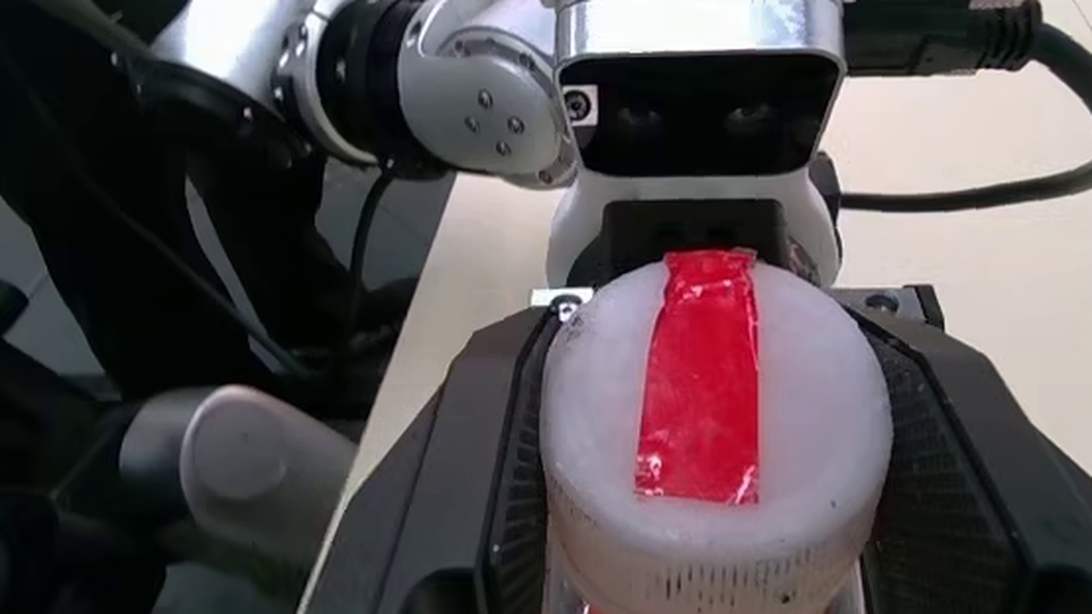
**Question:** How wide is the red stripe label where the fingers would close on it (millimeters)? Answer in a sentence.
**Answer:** To grasp the red stripe label, the gripper must open about 11 mm.

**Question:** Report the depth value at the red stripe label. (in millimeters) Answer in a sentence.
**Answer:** In camera coordinates, the red stripe label has a depth of 73 mm.

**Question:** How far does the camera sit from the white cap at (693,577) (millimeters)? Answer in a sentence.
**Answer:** From the lens, the white cap at (693,577) is about 69 mm away.

